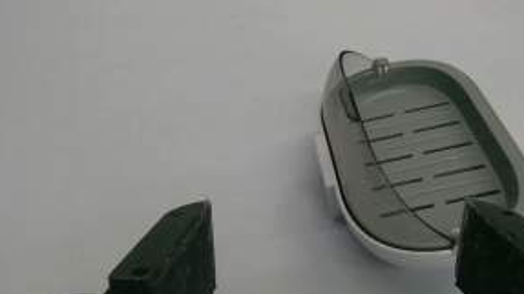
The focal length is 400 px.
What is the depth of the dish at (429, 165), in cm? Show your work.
Physical size ~ 10.1 cm
Edges: (329, 203), (485, 99)
Apparent size = sqrt((485 - 329)**2 + (203 - 99)**2) = 187 px
Depth = focal length * physical size / apparent size = 400 * 10.1 / 187 = 21.6 cm
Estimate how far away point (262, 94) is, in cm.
27.9
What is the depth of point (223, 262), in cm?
19.6
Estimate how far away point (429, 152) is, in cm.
20.9
